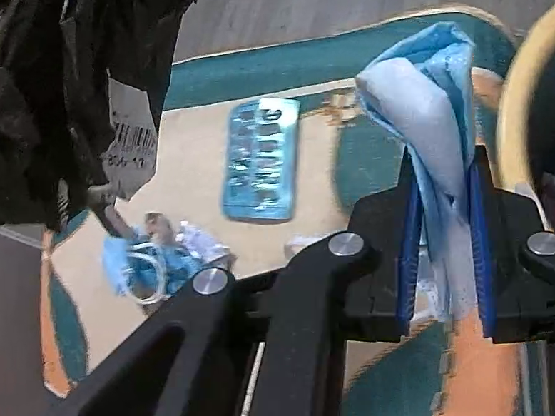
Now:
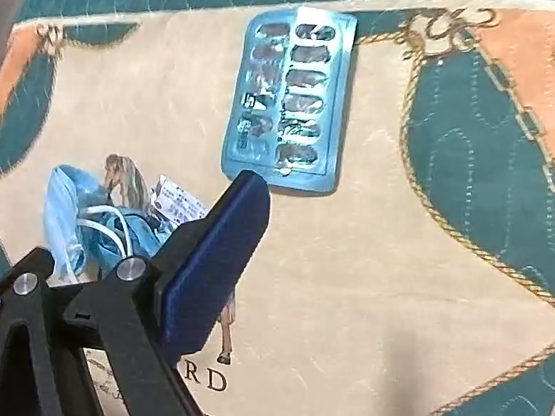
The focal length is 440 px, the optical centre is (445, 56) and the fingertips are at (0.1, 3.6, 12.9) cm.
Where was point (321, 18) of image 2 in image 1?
[274, 104]
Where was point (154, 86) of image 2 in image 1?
[174, 162]
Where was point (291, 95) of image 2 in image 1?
[261, 158]
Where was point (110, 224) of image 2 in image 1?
[150, 253]
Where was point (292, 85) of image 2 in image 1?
[260, 151]
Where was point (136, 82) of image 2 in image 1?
[162, 160]
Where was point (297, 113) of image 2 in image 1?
[266, 169]
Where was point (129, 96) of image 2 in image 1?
[158, 171]
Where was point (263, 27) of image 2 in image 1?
[239, 114]
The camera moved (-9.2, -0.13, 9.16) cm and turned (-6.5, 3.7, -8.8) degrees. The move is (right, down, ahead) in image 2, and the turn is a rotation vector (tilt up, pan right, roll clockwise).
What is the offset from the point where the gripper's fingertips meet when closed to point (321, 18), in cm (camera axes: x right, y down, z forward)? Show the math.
Same point in image 1: (274, 104)
Lens distortion: too large to triangulate
Depth by eye ≈ 23.7 cm
Right of the camera ≈ -6.9 cm
Down from the camera ≈ -2.1 cm
Offset = (right, down, depth) − fingertips = (-6.9, -2.1, 23.7) − (0.1, 3.6, 12.9) = (-7.0, -5.7, 10.8) cm
Would the fingertips close on that exact spot? no
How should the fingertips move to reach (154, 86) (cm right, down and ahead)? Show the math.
Same point in image 1: (174, 162)
Lens distortion: too large to triangulate
Depth by eye ≈ 23.9 cm
Right of the camera ≈ -18.8 cm
Down from the camera ≈ 2.0 cm
Offset = (right, down, depth) − fingertips = (-18.8, 2.0, 23.9) − (0.1, 3.6, 12.9) = (-18.9, -1.6, 11.0) cm
Would the fingertips close on that exact spot? no
